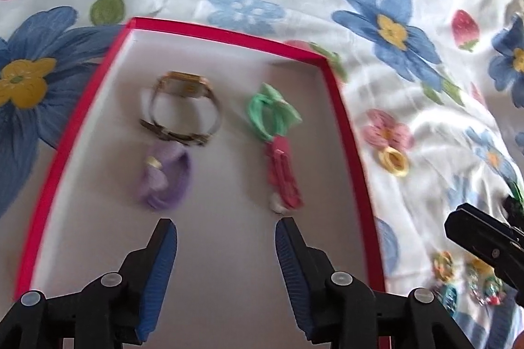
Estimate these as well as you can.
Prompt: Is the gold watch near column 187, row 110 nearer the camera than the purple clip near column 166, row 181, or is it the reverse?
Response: That would be the purple clip.

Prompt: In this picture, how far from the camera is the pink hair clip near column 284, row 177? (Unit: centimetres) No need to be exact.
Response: It's roughly 21 cm from the lens.

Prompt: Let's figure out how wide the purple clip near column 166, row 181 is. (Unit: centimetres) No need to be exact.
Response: 3 cm, roughly.

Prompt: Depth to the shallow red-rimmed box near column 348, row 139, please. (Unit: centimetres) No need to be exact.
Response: Its depth is about 23 cm.

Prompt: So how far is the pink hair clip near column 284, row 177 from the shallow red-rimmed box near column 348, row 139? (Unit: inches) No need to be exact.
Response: That's roughly 3 in.

